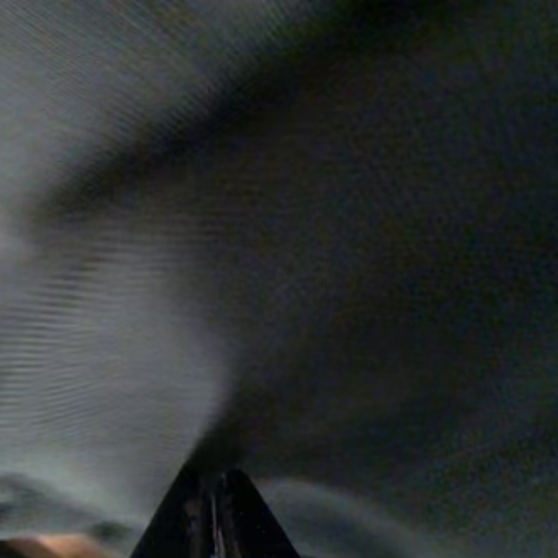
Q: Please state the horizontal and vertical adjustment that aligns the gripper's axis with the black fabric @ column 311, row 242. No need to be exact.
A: right by 2 cm, then up by 4 cm
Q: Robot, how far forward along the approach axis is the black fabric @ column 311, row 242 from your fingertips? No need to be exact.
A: 2 cm
